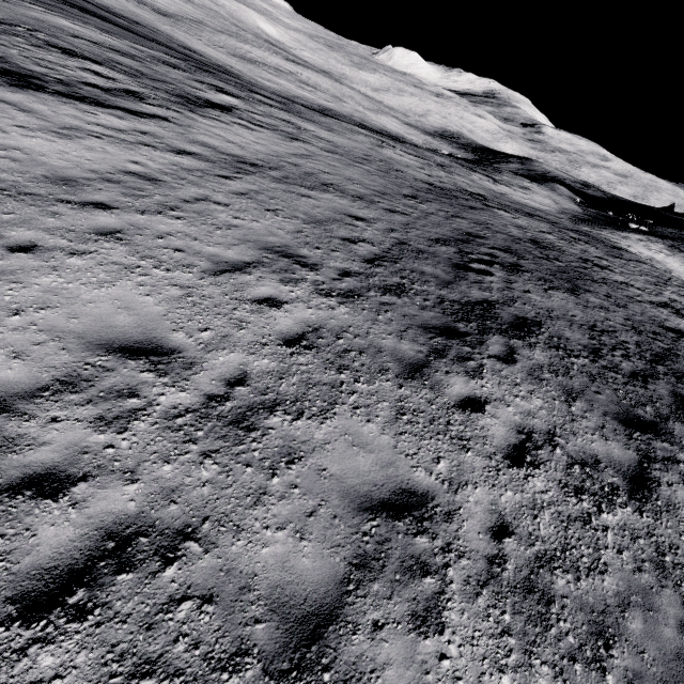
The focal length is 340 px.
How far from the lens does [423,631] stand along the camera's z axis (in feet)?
11.4

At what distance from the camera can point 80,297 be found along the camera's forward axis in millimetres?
5164

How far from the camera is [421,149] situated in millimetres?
31031

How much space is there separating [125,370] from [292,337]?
8.35ft

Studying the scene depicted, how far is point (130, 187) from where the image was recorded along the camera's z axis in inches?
311

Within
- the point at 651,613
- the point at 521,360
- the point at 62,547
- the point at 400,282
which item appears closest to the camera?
the point at 62,547

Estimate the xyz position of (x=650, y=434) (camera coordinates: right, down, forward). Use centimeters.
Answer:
(606, 182, 672)

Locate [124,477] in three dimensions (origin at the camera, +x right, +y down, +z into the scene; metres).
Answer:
(-2.36, 1.46, 3.71)

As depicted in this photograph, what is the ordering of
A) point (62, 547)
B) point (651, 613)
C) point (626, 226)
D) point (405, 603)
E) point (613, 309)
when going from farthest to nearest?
1. point (626, 226)
2. point (613, 309)
3. point (651, 613)
4. point (405, 603)
5. point (62, 547)

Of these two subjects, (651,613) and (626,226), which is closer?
(651,613)

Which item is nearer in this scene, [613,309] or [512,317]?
[512,317]

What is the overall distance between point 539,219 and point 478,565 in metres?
23.4

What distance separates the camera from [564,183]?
2926 inches

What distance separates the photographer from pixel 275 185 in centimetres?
1096

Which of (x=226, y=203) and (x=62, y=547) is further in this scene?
(x=226, y=203)

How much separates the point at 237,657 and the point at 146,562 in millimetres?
1174

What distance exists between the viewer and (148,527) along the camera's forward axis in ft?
11.3

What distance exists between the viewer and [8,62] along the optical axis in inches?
431

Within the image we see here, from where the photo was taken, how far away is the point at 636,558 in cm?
474

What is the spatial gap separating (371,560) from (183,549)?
1986 mm

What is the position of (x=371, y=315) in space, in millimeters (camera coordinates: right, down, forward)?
(617, -550, 7184)

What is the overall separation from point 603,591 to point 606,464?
2.24 metres

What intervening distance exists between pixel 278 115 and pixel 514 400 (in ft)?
62.8
